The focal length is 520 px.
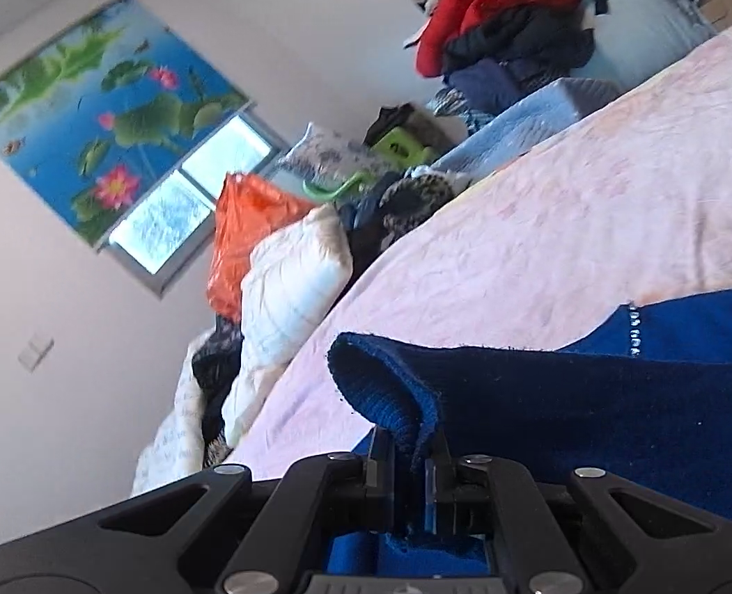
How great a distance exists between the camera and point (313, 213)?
42.02 inches

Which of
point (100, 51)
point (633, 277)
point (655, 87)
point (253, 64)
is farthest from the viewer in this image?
point (253, 64)

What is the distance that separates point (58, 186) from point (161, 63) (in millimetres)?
936

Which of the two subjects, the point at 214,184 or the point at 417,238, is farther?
the point at 214,184

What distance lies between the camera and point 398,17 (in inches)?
96.16

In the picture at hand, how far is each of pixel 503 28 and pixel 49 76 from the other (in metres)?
2.28

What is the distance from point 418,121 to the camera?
9.269ft

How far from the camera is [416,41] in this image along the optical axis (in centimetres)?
206.5

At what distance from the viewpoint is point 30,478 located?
181.3 centimetres

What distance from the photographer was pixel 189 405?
47.19 inches

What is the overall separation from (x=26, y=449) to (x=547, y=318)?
226.9 centimetres

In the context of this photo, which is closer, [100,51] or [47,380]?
[47,380]

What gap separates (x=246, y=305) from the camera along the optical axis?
3.567ft

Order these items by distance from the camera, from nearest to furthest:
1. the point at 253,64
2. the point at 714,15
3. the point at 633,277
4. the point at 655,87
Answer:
the point at 633,277 < the point at 655,87 < the point at 714,15 < the point at 253,64

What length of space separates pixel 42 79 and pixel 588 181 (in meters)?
2.80

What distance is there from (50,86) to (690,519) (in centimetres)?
299.1

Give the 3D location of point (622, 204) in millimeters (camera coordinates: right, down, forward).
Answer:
(230, -86, 424)

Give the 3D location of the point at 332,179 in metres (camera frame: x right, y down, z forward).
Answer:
(-0.165, -0.569, 2.461)

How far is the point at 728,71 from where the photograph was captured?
15.61 inches

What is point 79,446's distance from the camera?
1.96 meters

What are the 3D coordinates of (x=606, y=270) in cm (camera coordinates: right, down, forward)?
(18.9, -2.2, 38.0)

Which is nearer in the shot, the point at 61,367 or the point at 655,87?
the point at 655,87

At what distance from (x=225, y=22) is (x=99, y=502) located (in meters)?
2.75
